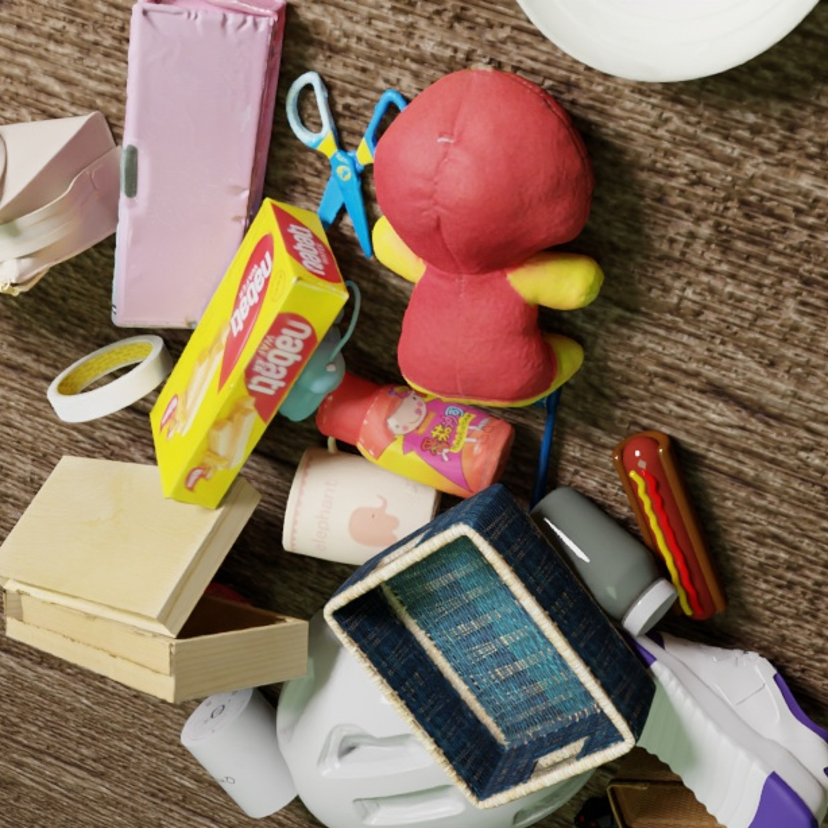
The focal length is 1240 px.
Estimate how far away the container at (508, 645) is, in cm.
84.1
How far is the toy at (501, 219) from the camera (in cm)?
74.5
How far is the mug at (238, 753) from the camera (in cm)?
116.4
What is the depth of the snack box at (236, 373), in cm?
83.0
